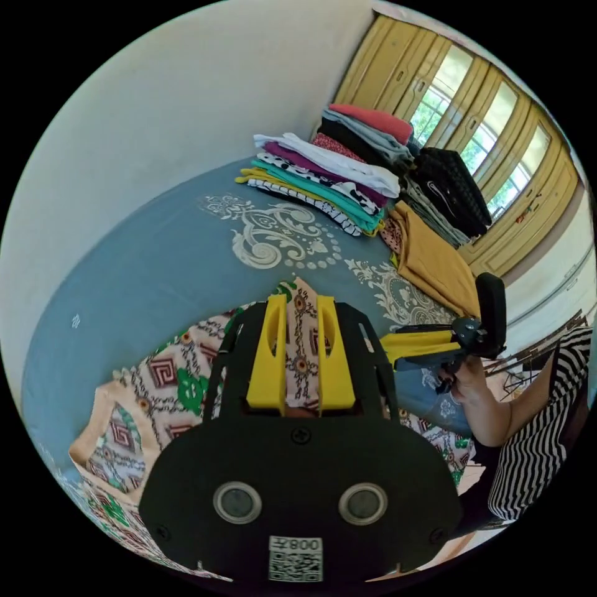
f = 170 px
Between point (306,363) and point (366,173), the one that comes first in depth is point (306,363).
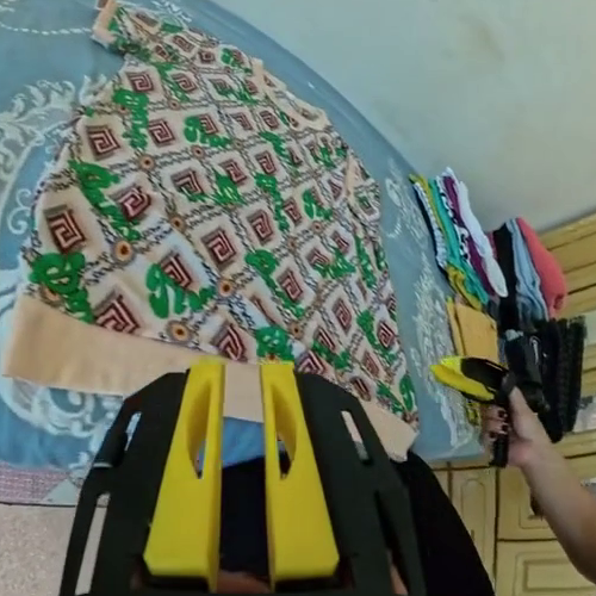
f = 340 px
Between point (106,360) and point (47,141), the one that comes first in depth is point (106,360).
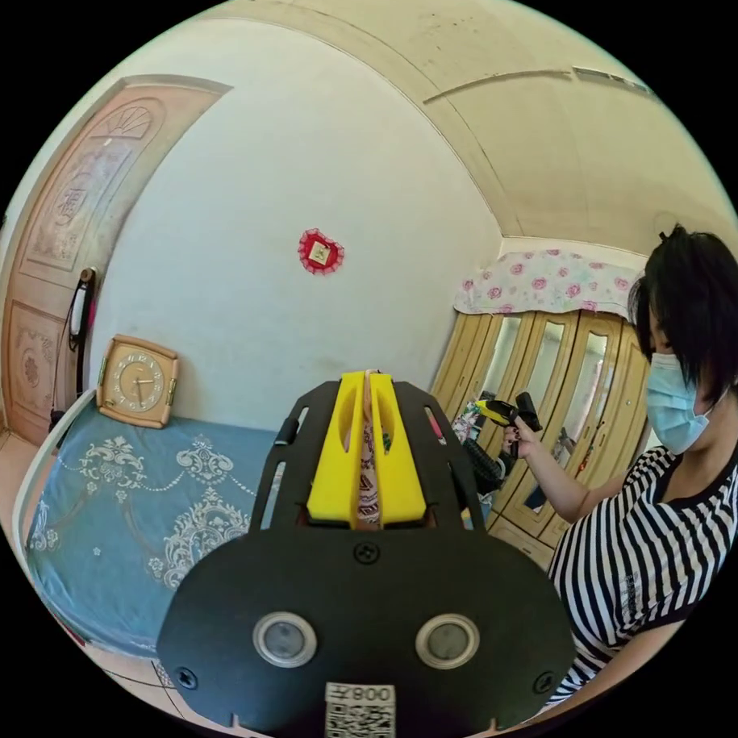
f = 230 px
Between point (184,340) and point (212,456), the one that comes first in depth is point (212,456).
